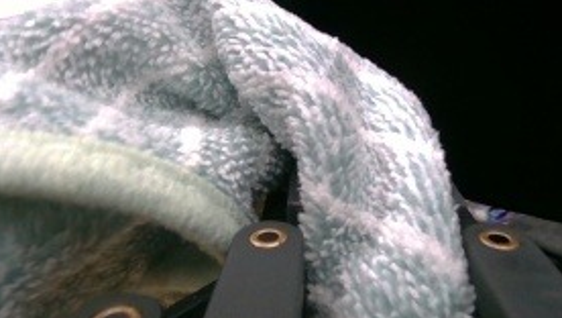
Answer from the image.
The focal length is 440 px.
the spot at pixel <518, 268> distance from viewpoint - 2.6 in
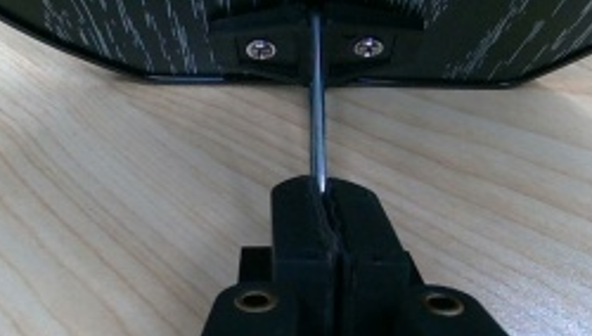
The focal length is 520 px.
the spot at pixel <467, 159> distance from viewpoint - 5.1 in
